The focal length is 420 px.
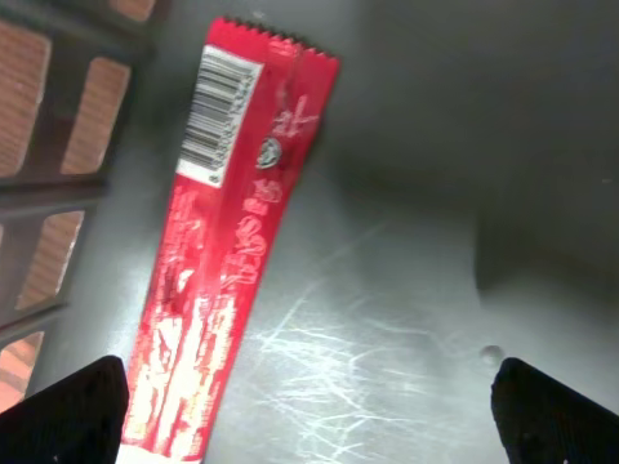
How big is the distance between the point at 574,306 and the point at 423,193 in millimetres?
52

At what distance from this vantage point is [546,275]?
114 mm

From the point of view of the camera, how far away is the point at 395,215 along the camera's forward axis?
0.380 feet

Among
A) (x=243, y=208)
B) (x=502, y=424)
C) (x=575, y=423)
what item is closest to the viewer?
(x=575, y=423)

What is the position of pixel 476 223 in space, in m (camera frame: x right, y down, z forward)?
(0.045, -0.002, 0.114)

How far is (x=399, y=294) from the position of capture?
0.395 ft

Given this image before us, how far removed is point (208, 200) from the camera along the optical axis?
0.381ft

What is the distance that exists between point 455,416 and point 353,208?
0.071 m

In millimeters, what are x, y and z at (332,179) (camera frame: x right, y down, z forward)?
(6, -14, 116)

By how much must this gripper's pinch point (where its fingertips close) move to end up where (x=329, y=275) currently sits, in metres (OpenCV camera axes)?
(0.007, -0.021, 0.026)

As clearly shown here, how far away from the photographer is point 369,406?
12.9 centimetres

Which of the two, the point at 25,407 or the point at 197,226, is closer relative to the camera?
the point at 25,407

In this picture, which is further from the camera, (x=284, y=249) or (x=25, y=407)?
(x=284, y=249)

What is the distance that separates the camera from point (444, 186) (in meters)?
0.113

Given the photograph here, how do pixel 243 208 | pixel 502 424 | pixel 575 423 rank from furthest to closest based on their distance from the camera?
pixel 243 208, pixel 502 424, pixel 575 423

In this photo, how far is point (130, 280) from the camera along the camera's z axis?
0.127 metres

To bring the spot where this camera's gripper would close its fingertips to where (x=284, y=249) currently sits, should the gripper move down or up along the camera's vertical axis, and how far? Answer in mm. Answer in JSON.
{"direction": "up", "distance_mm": 29}

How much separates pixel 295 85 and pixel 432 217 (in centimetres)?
5.1

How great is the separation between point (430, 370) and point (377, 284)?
0.102 feet

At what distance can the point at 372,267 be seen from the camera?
0.120 m

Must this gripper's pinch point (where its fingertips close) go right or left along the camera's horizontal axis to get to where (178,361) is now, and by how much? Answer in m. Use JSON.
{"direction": "left", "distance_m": 0.038}

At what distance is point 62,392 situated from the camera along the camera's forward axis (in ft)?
0.251

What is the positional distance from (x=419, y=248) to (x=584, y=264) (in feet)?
0.144

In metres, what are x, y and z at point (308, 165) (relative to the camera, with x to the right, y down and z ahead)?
(0.000, -0.018, 0.115)

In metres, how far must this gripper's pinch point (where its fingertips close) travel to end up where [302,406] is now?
0.042
